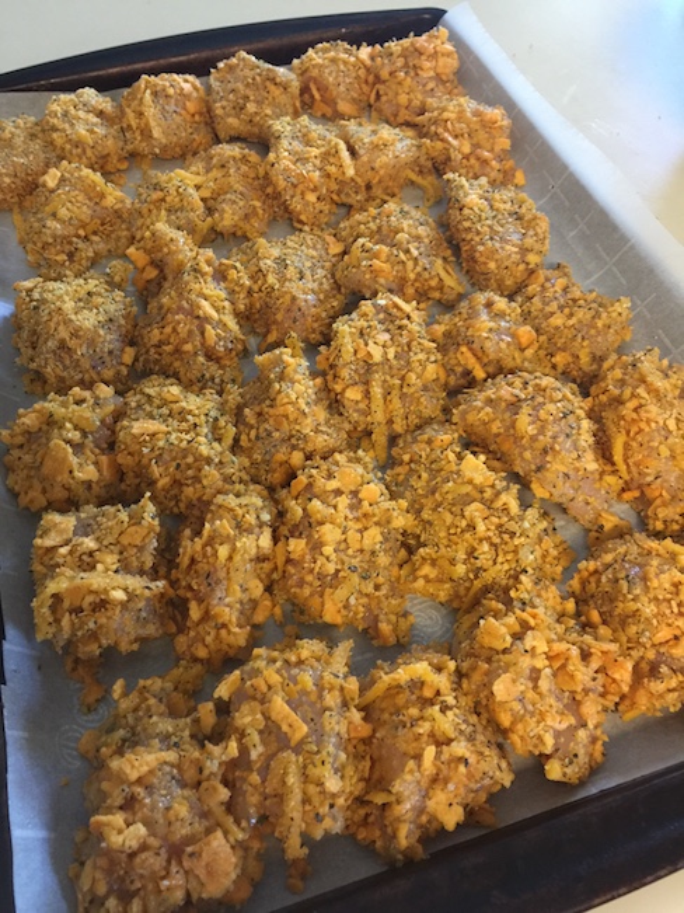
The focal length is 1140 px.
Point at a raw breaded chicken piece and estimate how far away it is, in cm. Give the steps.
Position in the image: (293, 744)
Edges: (293, 643), (296, 889)
Size in pixels = √((296 - 293)² + (889 - 643)²) = 246 px
True size ≈ 6.0 cm
Distance from the camera = focal length · true size / size in pixels = 1140 · 6.0 / 246 = 27.8 cm
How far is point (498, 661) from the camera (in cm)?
29.4
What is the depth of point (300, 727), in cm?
27.7
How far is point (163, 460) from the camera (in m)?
0.327
